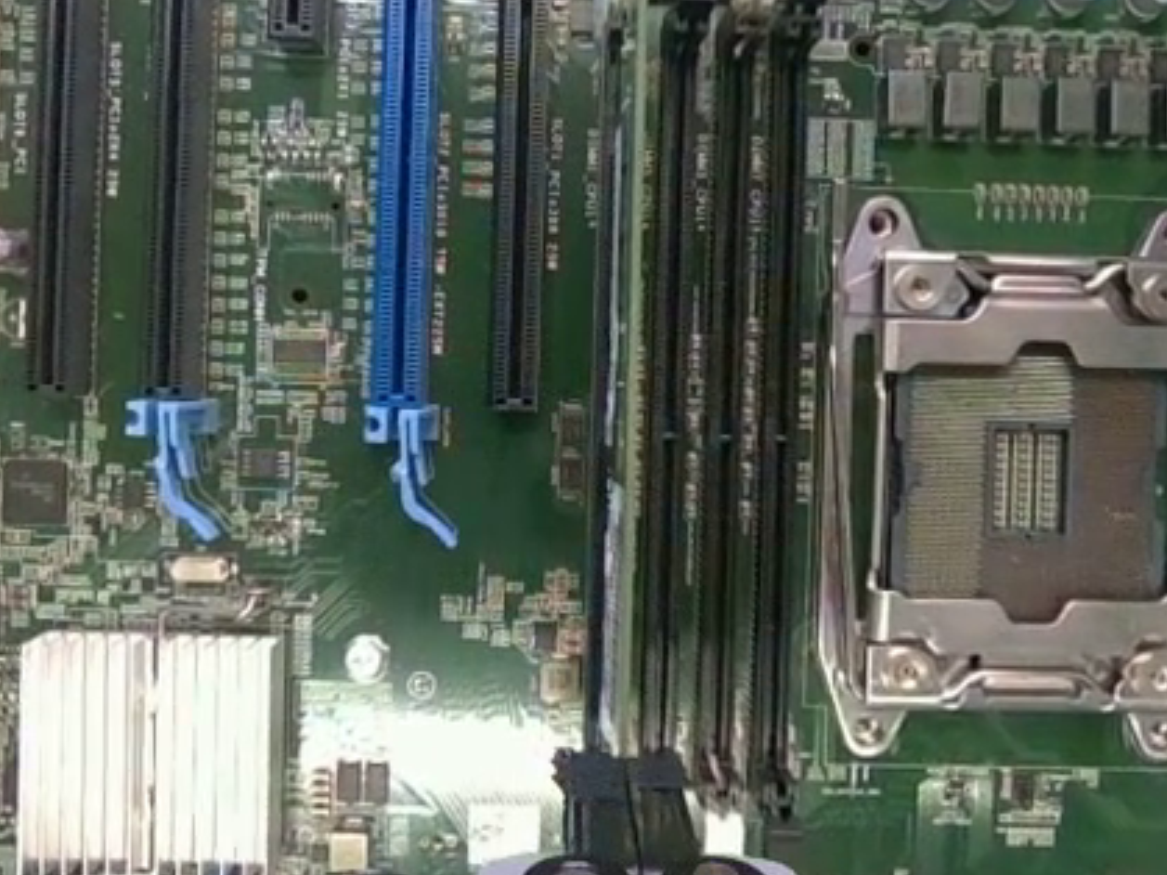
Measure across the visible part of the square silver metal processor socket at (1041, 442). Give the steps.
Actual span ≈ 8.4 cm
Edges: (1039, 708), (1043, 256)
Apparent span = √((1043 - 1039)² + (708 - 256)²) = 452 px
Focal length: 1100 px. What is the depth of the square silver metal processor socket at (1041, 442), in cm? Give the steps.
Distance from the camera = focal length · actual span / apparent span = 1100 · 8.4 / 452 = 20.4 cm
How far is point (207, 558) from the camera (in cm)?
20.3
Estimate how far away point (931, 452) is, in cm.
20.3
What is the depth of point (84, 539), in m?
0.202
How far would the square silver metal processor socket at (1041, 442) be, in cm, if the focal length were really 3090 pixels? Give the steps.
Distance from the camera = focal length · actual span / apparent span = 3090 · 8.4 / 452 = 57.4 cm
